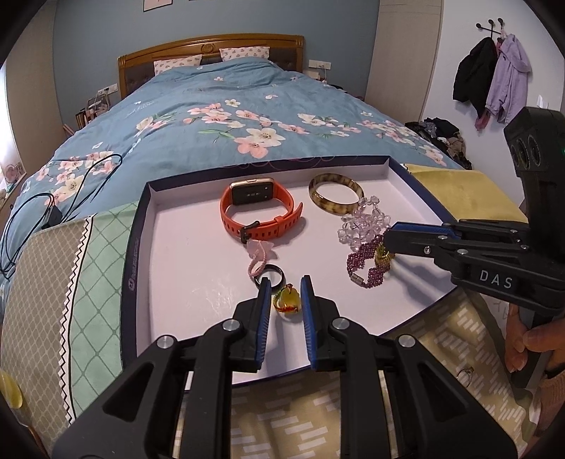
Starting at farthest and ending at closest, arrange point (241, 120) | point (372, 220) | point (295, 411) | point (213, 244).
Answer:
point (241, 120) → point (372, 220) → point (213, 244) → point (295, 411)

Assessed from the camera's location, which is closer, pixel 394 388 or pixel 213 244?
pixel 394 388

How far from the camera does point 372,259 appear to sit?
0.177 metres

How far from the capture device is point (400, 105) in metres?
1.708

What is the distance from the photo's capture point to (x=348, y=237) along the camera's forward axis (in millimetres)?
189

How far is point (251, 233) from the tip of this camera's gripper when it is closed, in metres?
0.057

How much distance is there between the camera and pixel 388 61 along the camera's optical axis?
1605 mm

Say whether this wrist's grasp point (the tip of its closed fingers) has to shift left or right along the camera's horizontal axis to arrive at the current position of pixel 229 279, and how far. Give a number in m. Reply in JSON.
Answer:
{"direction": "left", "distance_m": 0.041}

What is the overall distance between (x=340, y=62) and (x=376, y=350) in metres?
2.619

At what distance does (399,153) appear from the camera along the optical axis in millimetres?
553

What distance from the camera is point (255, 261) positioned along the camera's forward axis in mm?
165

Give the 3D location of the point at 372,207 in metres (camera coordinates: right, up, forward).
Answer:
(0.091, 0.021, 0.215)

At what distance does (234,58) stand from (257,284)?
1961 millimetres

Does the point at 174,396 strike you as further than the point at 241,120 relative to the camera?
No

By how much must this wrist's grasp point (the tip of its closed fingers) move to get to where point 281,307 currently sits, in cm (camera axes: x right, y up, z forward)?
(-0.2, -1.7, 0.6)

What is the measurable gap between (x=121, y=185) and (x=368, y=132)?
726 mm

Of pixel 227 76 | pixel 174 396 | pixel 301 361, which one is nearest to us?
pixel 174 396

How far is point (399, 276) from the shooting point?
6.54 inches

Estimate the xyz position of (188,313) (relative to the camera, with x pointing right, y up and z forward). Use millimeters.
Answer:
(-67, -60, 133)

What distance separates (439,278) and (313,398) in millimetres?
155

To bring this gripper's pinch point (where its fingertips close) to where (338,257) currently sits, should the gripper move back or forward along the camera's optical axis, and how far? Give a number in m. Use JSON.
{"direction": "forward", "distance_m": 0.047}

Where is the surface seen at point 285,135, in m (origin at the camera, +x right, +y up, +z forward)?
(0.003, 0.232, 0.514)

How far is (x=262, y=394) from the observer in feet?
0.334

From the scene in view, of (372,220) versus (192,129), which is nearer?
(372,220)

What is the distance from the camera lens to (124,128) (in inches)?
23.90

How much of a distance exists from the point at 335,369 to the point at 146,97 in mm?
1522

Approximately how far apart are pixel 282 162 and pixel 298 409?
0.220m
